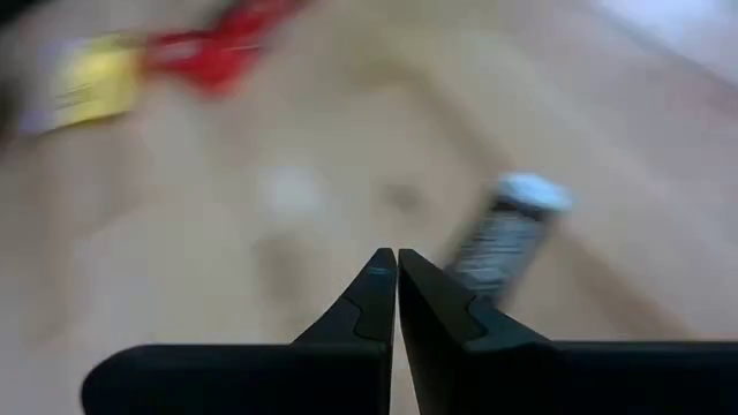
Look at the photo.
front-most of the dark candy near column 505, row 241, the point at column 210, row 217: the dark candy near column 505, row 241
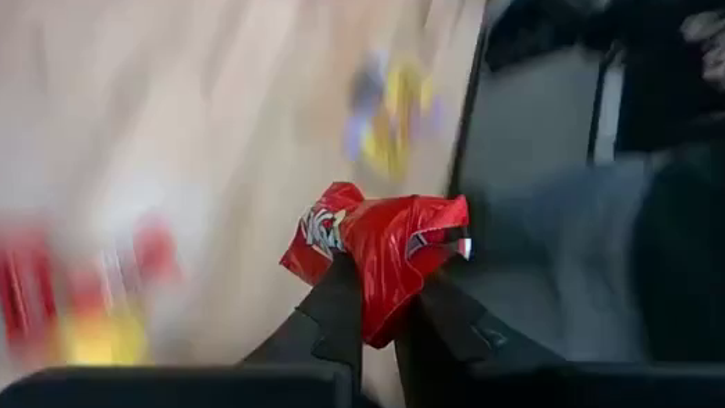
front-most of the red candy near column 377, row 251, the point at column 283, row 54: the red candy near column 377, row 251
